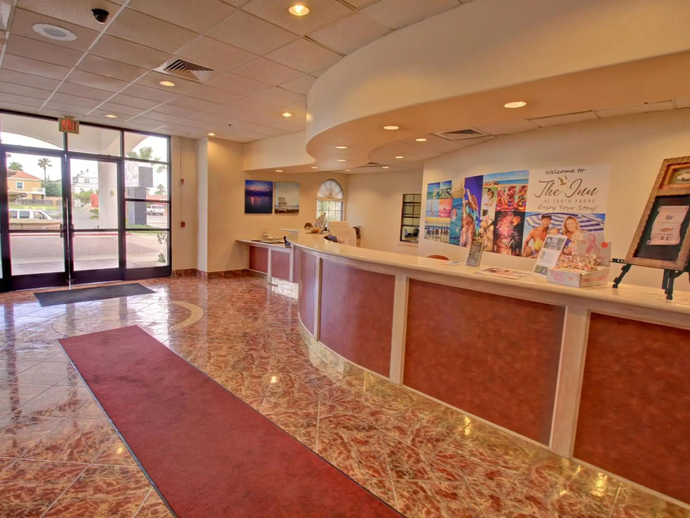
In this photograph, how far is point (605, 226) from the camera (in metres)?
5.19

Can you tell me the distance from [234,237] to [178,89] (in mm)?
4409

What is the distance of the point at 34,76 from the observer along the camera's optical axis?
464 centimetres

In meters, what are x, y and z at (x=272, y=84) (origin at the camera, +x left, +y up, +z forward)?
(0.92, 2.20, 4.75)

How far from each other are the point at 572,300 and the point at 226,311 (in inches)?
194

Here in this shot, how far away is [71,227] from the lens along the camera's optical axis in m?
7.24

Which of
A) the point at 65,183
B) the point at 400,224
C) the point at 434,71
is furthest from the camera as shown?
the point at 400,224

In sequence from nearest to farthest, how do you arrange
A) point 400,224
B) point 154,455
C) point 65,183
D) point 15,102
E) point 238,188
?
point 154,455
point 15,102
point 65,183
point 238,188
point 400,224

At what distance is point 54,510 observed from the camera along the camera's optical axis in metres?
2.00

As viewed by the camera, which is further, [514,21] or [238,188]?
[238,188]

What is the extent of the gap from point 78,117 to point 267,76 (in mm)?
4643

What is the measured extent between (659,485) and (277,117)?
20.5ft

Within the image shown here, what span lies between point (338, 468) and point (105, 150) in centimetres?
790

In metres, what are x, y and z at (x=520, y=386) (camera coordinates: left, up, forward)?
(-1.22, -0.89, 2.71)

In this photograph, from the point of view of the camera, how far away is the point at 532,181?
5.97 m

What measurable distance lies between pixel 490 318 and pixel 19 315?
6.30m

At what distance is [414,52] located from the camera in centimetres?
322

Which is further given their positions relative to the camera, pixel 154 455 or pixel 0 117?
pixel 0 117

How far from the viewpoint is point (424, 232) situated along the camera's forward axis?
898 cm

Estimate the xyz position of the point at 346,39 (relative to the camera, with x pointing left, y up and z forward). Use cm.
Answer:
(-1, 204, 352)

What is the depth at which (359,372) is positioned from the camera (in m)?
3.72

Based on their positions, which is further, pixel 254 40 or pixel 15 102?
pixel 15 102

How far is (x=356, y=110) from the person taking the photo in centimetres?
369
